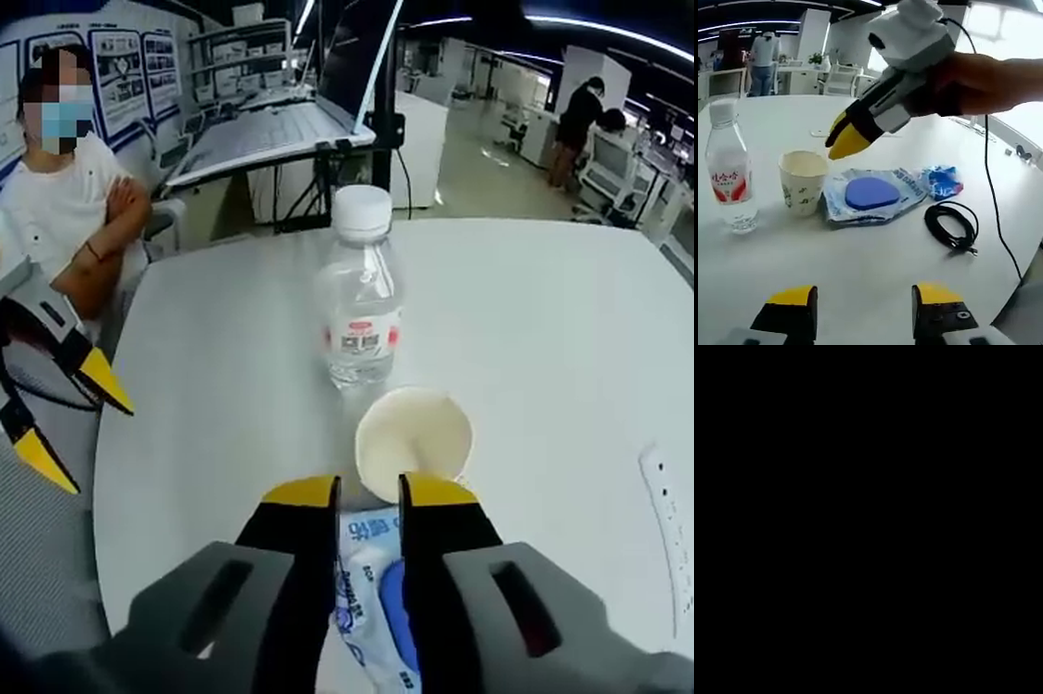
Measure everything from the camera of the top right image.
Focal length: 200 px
What does the cup located at (803,178) measure lengthwise? -> 98 mm
For this image, determine the depth of the cup located at (803,178). -> 234 mm
